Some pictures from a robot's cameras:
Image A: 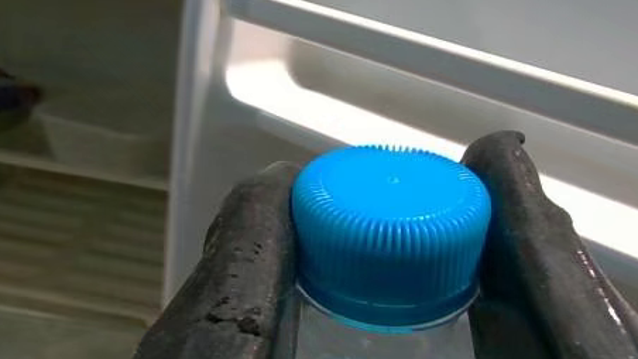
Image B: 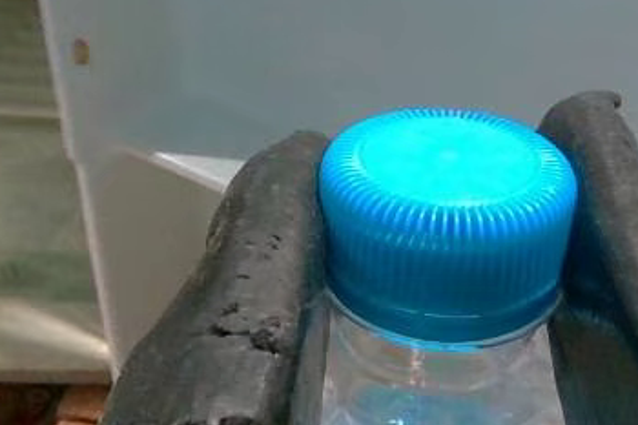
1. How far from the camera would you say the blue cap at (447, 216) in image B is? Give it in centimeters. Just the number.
7.4
